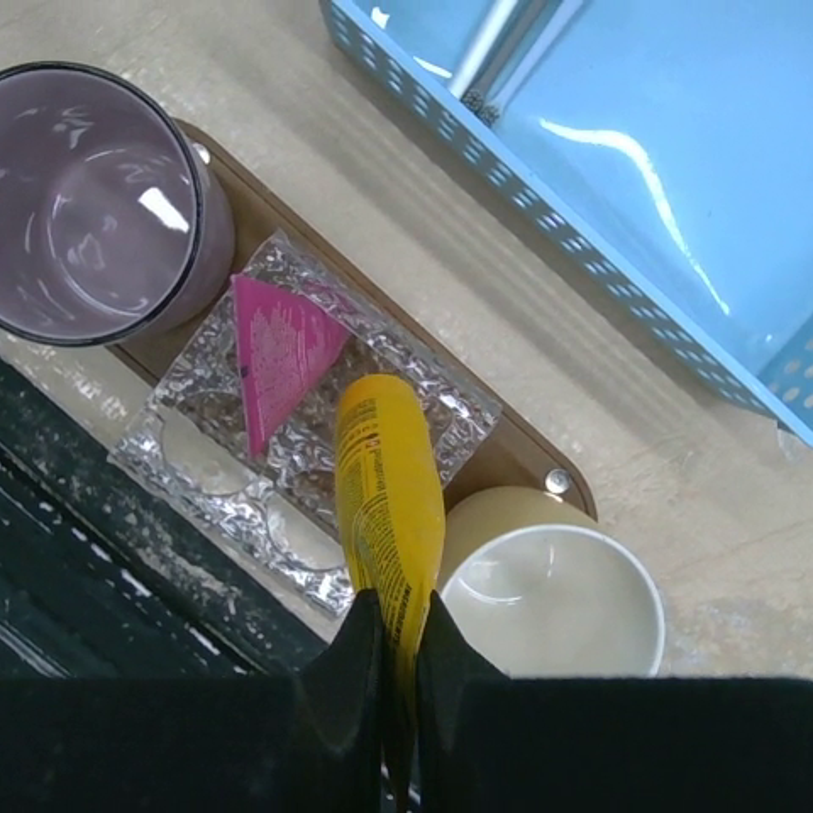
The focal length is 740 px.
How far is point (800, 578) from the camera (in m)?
0.387
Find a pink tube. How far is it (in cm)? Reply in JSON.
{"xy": [280, 348], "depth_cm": 20.1}
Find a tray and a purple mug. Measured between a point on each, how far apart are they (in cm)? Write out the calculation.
Tray: at (515, 451), depth ≈ 34.0 cm
Purple mug: at (63, 195), depth ≈ 30.1 cm
Gap across the image ≈ 22.0 cm
Depth gap = 34.0 − 30.1 = 3.9 cm
Distance = √(gap across the image² + depth gap²) = √(22.0² + 3.9²) = 22.3 cm
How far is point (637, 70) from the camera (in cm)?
34.6
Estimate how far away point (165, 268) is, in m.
0.314
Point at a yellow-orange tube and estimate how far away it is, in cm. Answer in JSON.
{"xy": [390, 492], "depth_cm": 15.0}
